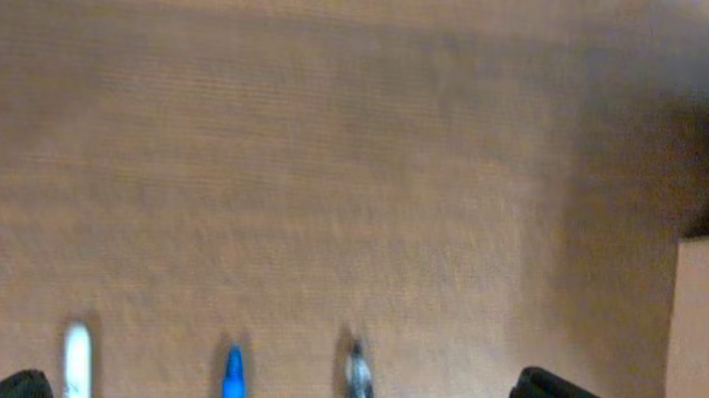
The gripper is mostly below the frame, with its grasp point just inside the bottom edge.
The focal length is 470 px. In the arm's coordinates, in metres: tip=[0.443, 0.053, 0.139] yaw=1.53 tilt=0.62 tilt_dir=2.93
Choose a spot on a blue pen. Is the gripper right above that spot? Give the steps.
Blue pen: at (234, 387)
Where the gripper would land: (251, 336)
Offset right in the picture ≈ -0.008 m
Offset up in the picture ≈ -0.022 m
Picture right, in the arm's axes = (cos(yaw), sin(yaw)) = (cos(1.53), sin(1.53)) = (0.041, 0.999)
Picture up, in the arm's axes = (-sin(yaw), cos(yaw)) = (-0.999, 0.041)
Move = offset right * picture right + offset up * picture up = -0.008 * (0.041, 0.999) + (-0.022) * (-0.999, 0.041) = (0.022, -0.009) m
New position = tip + move = (0.443, 0.053) + (0.022, -0.009) = (0.465, 0.044) m
Distance to move = sqrt(0.022^2 + (-0.009)^2) = 0.024 m
Lined up (within 0.02 m)? 0.024 >= 0.02, so no
